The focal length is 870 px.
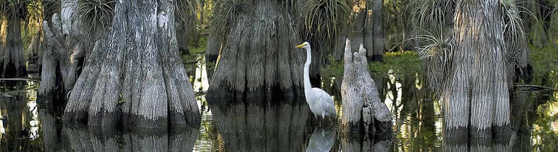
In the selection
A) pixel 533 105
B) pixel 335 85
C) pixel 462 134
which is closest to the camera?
pixel 462 134

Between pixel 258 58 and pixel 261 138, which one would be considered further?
pixel 258 58

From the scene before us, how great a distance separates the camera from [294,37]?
19.4 metres

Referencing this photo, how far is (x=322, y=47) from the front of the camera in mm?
21625

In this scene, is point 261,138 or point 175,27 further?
point 175,27

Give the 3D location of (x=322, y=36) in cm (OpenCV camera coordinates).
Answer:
(106, -96, 2127)

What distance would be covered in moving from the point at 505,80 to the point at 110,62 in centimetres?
687

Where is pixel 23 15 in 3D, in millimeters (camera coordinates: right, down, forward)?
(-7151, -1692, 24234)

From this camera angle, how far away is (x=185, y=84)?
15742mm

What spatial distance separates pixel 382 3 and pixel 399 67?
2.75m

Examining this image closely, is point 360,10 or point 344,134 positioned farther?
point 360,10

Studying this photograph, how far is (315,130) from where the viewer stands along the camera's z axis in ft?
50.5

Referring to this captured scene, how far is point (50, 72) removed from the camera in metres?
18.5

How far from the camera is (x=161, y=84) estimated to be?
50.1 feet

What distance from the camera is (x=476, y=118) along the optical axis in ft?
44.0

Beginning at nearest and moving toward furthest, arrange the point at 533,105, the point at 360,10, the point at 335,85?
the point at 533,105 → the point at 335,85 → the point at 360,10

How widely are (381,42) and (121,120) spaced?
13931 mm

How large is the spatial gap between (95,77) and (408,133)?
5741 mm

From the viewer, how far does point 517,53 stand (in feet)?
48.7

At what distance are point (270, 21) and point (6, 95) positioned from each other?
6.23 m

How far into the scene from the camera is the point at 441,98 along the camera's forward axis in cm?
1467

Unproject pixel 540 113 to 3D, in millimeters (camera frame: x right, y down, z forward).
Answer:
(5022, 726, 16641)

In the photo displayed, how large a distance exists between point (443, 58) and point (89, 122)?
6261 millimetres
